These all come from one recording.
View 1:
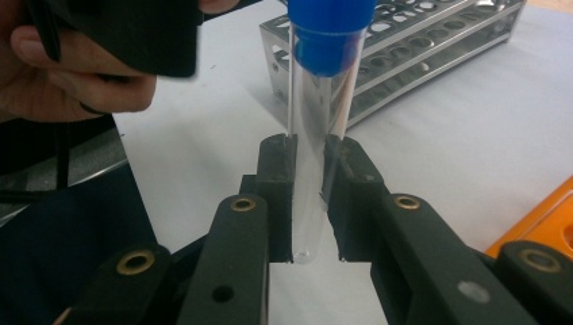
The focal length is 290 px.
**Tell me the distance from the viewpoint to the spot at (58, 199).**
Estimated at 301 mm.

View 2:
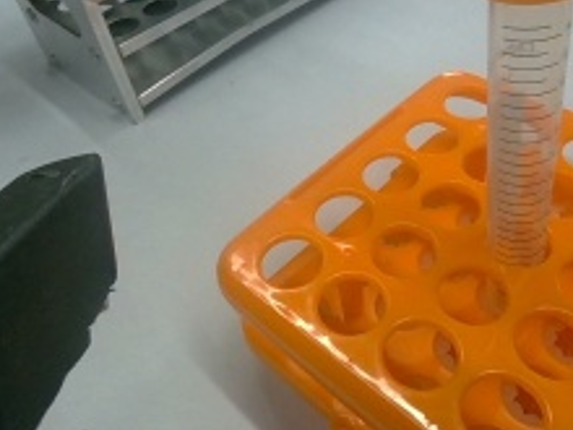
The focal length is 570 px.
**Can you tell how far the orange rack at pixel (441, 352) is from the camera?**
Depth: 141 mm.

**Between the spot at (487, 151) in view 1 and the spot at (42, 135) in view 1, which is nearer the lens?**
The spot at (487, 151) in view 1 is nearer the lens.

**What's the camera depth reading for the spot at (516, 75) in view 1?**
That's 277 mm.

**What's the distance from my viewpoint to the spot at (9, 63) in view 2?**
Roughly 356 mm.

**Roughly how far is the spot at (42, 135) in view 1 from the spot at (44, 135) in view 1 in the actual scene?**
Estimated: 9 mm.

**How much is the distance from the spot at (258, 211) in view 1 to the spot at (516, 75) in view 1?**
~321 mm

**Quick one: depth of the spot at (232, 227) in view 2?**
I'd estimate 239 mm.

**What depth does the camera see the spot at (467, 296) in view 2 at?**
About 149 mm from the camera.

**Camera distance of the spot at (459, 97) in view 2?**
Approximately 219 mm.

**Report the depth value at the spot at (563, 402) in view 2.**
Estimated at 124 mm.

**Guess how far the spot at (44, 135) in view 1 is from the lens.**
Roughly 1170 mm from the viewpoint.

